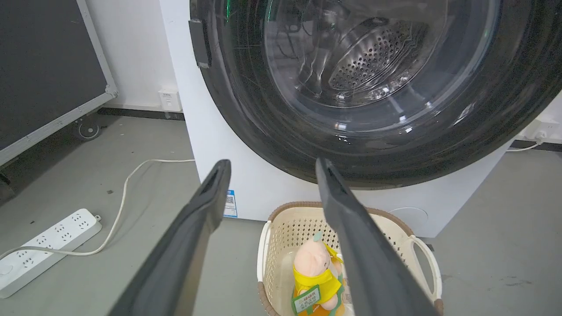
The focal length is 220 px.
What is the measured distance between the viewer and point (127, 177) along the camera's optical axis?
755 millimetres

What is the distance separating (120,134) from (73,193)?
37.7cm

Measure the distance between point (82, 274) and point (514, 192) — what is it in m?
1.341

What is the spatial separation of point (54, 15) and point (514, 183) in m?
1.737

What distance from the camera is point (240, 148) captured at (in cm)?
43.4

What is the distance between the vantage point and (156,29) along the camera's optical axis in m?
0.834

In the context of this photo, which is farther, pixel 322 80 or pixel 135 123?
pixel 135 123

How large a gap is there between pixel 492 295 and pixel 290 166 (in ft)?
1.867

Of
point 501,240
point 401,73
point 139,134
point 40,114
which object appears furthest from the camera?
point 139,134

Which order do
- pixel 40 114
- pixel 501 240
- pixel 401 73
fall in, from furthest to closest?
pixel 40 114 > pixel 501 240 > pixel 401 73

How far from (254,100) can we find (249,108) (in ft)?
0.049

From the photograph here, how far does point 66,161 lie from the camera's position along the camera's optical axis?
0.831 metres

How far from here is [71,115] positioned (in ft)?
2.580

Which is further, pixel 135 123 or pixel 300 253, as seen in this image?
pixel 135 123

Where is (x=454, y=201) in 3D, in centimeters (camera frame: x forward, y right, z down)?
(45.9, 38.9, 10.8)

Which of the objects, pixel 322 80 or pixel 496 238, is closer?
pixel 322 80

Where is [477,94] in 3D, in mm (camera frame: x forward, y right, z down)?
(288, 280, -83)

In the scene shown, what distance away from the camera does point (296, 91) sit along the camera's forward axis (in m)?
0.380

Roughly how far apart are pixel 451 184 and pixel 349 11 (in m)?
0.390

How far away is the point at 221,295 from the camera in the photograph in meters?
0.461

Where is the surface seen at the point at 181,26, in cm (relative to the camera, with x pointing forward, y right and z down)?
(30.7, -14.0, -18.5)

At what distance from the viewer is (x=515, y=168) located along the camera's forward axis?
0.818m

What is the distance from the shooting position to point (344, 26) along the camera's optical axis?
32.5 centimetres
